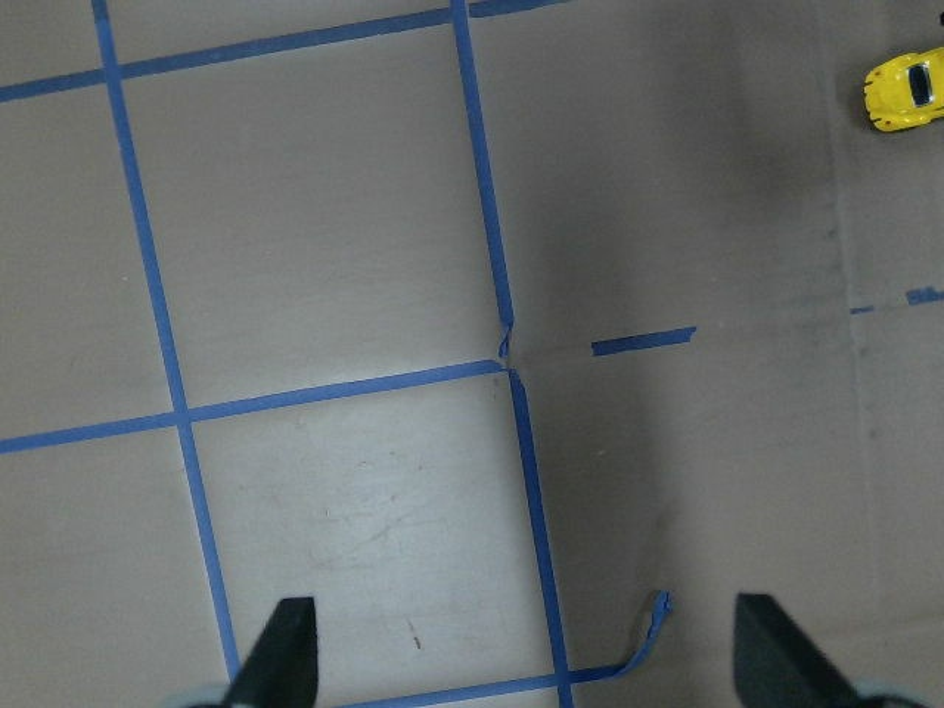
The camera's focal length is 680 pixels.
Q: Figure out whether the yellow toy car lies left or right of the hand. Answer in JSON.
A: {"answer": "right"}
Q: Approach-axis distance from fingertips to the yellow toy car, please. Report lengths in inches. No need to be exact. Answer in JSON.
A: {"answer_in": 11}
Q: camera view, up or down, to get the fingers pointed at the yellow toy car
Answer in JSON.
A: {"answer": "up"}
